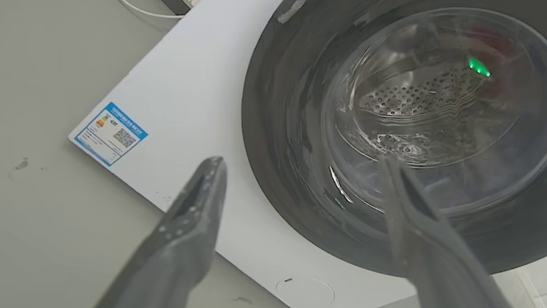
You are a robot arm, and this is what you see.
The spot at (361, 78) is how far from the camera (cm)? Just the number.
49.0
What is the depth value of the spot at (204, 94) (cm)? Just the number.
53.9
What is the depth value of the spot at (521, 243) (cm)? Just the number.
51.8
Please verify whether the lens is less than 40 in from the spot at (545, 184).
yes
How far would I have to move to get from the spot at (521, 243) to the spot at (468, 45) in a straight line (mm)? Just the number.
298
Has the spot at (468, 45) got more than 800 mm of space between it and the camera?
no
